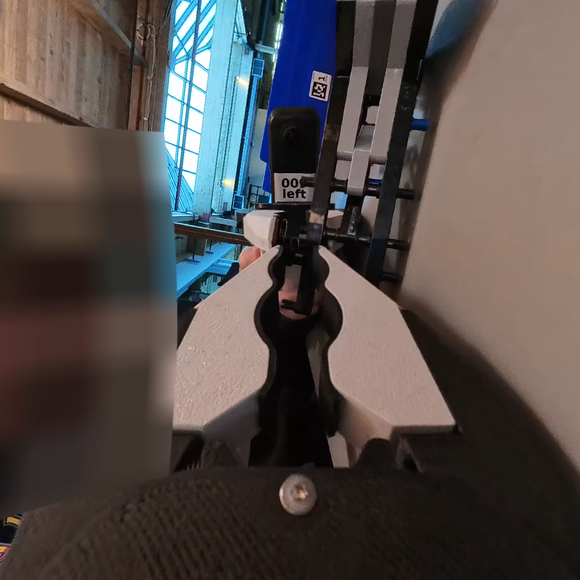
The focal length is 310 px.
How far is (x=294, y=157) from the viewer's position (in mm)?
278

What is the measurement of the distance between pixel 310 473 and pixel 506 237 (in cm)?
8.0

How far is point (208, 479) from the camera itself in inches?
2.10

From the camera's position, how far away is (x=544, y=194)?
2.95 inches

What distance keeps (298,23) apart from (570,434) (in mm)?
583

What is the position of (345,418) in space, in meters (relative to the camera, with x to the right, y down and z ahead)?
(0.013, 0.030, 0.074)

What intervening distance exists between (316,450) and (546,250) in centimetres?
22.3

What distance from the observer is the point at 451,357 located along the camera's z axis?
0.258 ft

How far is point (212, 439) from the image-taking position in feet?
0.22

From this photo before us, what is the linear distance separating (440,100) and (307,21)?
45.2cm

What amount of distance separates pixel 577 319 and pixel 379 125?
0.379 feet

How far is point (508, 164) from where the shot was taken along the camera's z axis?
89 mm

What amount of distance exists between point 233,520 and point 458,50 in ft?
0.58

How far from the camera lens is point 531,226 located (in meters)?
0.08

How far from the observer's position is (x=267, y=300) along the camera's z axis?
0.10 m

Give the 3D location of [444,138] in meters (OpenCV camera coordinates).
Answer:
(0.066, -0.065, 0.128)

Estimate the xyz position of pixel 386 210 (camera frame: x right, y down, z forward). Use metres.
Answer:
(0.046, -0.038, 0.145)

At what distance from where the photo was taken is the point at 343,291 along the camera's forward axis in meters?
0.10
